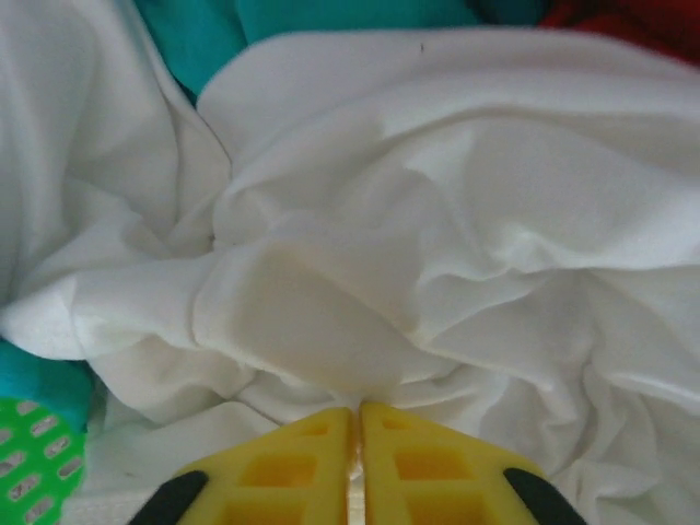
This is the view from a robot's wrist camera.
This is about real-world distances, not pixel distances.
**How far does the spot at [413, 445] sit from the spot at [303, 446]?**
0.7 inches

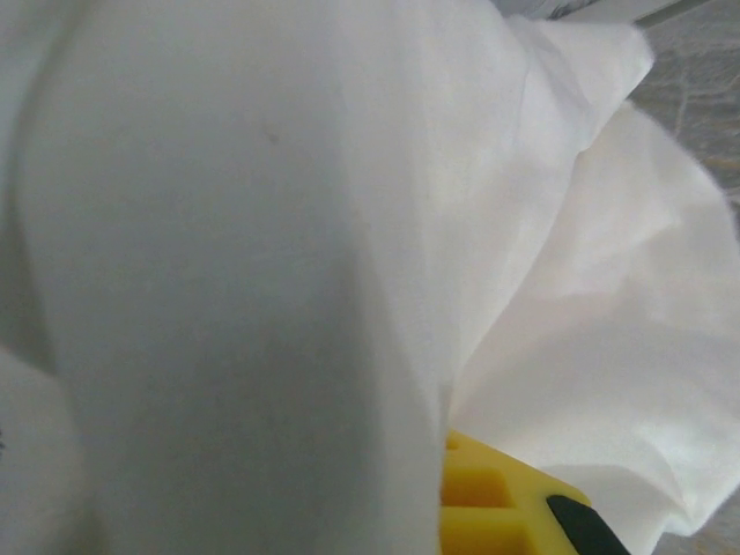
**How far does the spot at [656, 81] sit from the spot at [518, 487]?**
9.3 inches

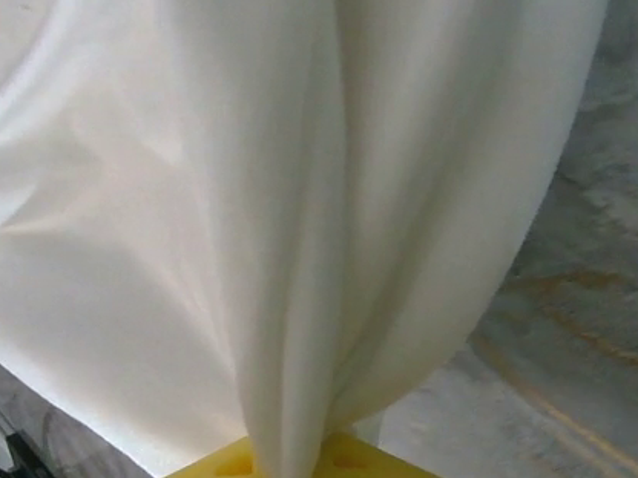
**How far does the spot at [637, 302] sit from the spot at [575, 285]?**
0.3 inches

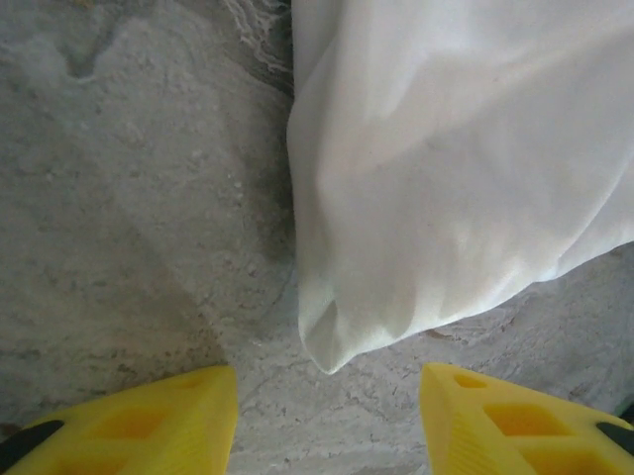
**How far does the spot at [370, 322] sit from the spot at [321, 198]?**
1.2 inches

